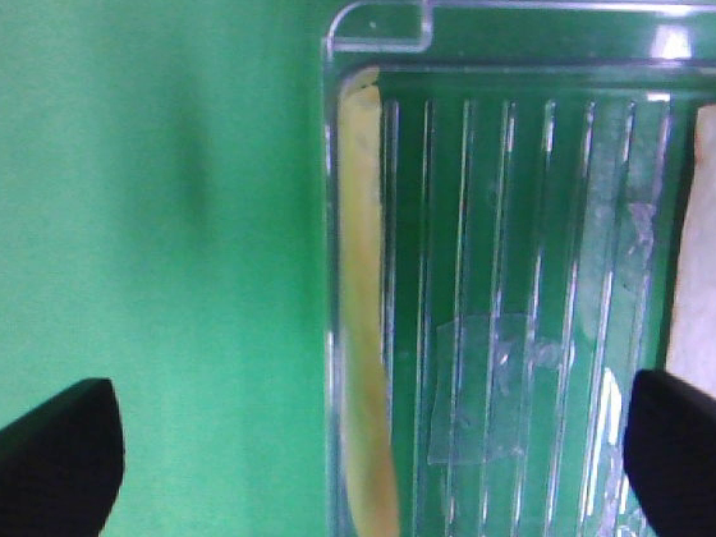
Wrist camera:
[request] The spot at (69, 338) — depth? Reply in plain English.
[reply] The distance from the camera to the spot at (69, 338) is 7.4 in.
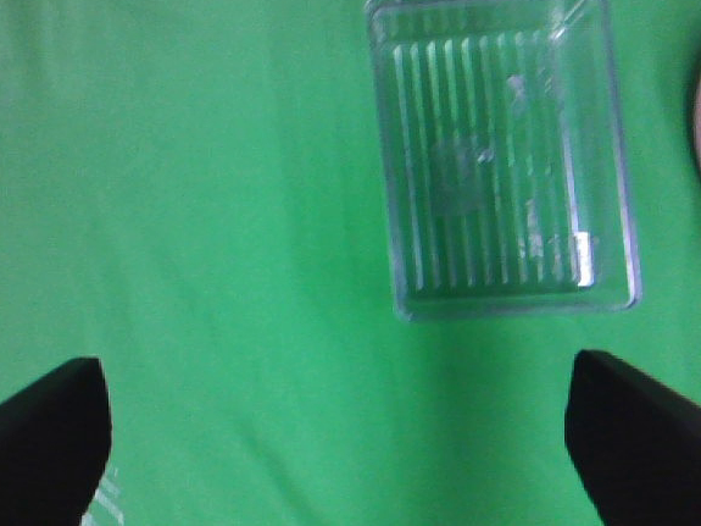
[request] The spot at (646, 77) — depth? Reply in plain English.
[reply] The distance from the camera to the spot at (646, 77) is 15.0 in.
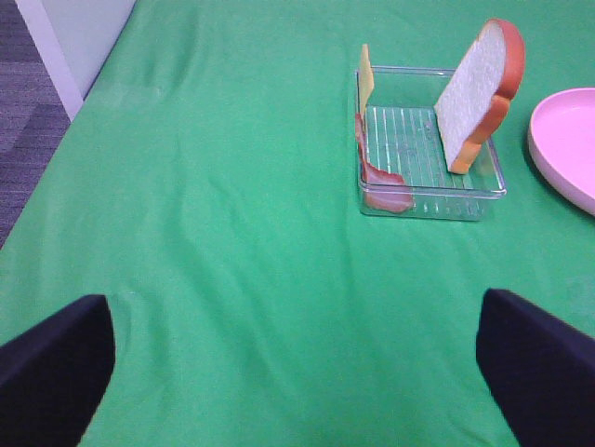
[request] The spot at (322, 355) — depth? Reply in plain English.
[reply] The distance from the camera to the spot at (322, 355) is 14.5 in.
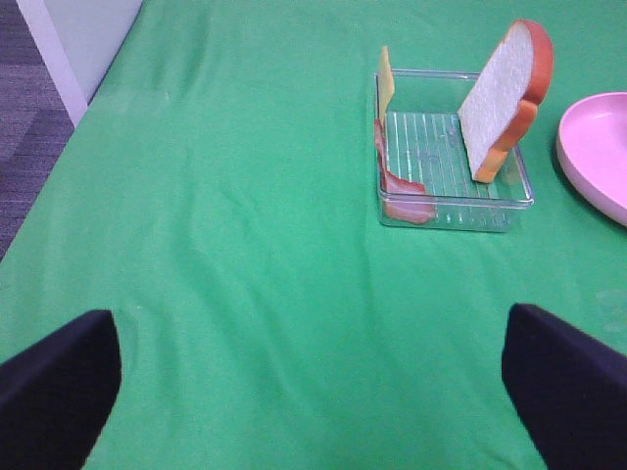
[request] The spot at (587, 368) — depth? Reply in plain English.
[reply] The distance from the camera to the spot at (587, 368) is 3.5 in.
